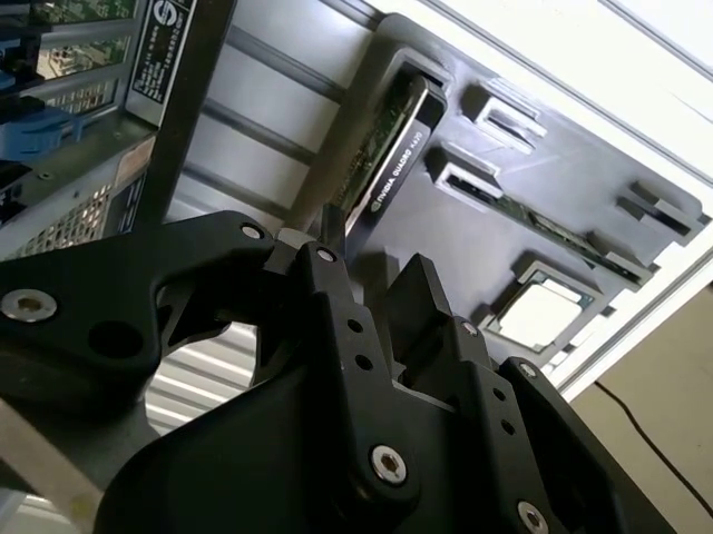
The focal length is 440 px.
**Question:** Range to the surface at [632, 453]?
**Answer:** 163.5 cm

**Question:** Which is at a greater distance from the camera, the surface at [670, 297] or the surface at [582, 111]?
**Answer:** the surface at [670, 297]

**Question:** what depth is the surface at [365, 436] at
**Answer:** 6.4 cm

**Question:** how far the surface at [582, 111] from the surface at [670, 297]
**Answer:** 15.5 cm

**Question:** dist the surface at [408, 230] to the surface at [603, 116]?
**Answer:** 12.3 cm

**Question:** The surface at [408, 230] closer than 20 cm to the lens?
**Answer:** no

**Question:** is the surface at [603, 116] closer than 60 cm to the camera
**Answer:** yes

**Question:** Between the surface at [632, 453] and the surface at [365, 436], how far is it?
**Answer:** 200.2 cm

